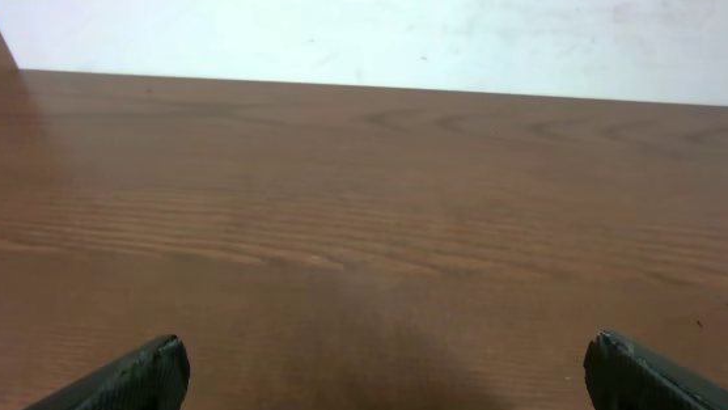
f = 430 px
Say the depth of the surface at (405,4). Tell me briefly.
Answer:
Somewhere near 53.8 centimetres.
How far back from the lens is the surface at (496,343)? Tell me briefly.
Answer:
Close to 27.5 centimetres.
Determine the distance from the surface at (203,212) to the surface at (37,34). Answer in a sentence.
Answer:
They're about 45.6 centimetres apart.
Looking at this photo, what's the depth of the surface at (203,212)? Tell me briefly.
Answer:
38.2 centimetres.
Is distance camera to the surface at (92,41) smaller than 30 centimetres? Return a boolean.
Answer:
False
